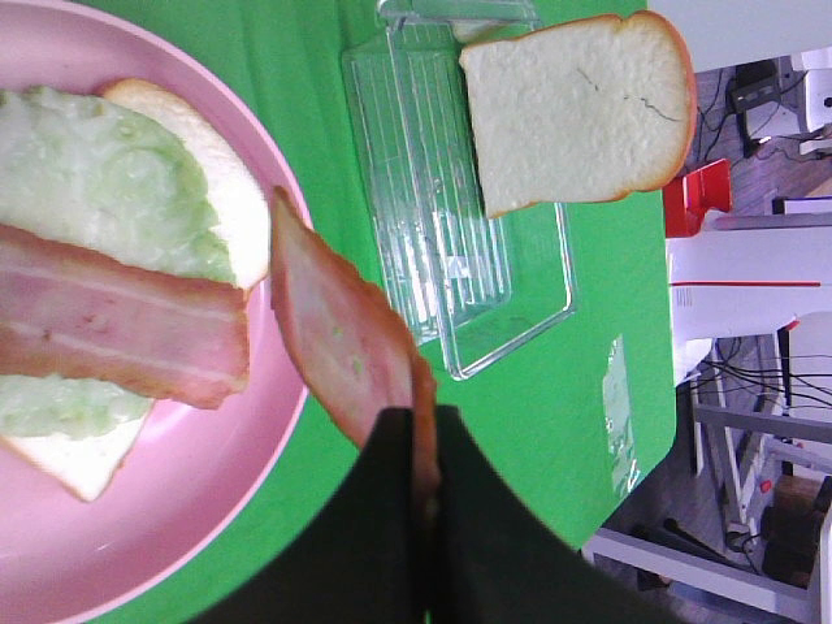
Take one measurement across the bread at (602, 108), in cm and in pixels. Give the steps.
Physical size ≈ 13.0 cm
Edges: (474, 129), (695, 93)
Size in the image = √((695 - 474)² + (129 - 93)²) = 224 px
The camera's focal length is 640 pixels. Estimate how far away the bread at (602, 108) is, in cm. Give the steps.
Depth = focal length × physical size / size in the image = 640 × 13.0 / 224 = 37.1 cm
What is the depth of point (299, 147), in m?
0.320
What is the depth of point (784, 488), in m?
3.085
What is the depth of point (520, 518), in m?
0.080
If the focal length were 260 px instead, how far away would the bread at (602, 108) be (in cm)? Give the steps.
Depth = focal length × physical size / size in the image = 260 × 13.0 / 224 = 15.1 cm
